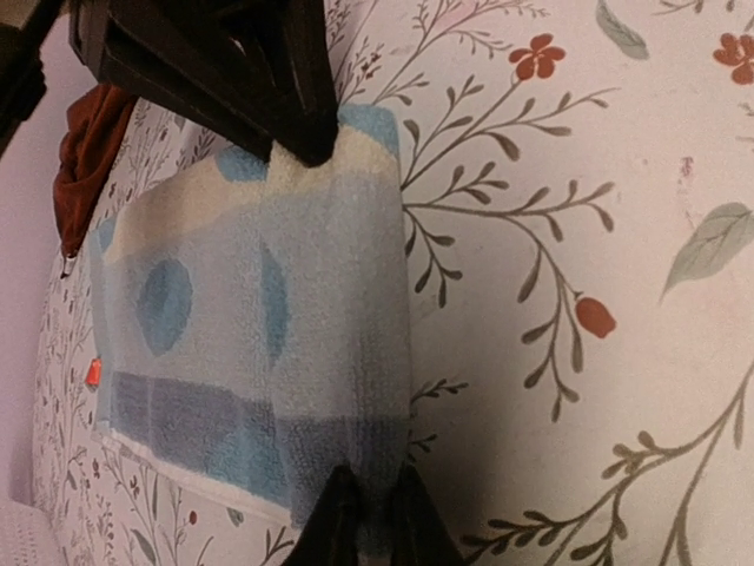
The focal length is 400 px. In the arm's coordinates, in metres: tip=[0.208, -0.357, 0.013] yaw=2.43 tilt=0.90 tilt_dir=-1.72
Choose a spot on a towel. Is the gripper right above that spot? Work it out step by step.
Towel: at (250, 280)
Going straight down, the gripper lands at: (392, 475)
Offset right in the image ≈ -0.042 m
Offset up in the image ≈ 0.058 m
Image right, in the arm's axes = (cos(yaw), sin(yaw)) = (cos(2.43), sin(2.43)) = (-0.757, 0.653)
Image up, in the arm's axes = (-sin(yaw), cos(yaw)) = (-0.653, -0.757)
Move = offset right * image right + offset up * image up = -0.042 * (-0.757, 0.653) + 0.058 * (-0.653, -0.757) = (-0.006, -0.071) m
Target = tip + move = (0.208, -0.357) + (-0.006, -0.071) = (0.202, -0.428) m
Distance to move = sqrt((-0.006)^2 + (-0.071)^2) = 0.071 m
Lined up (within 0.02 m)? 0.071 >= 0.02, so no
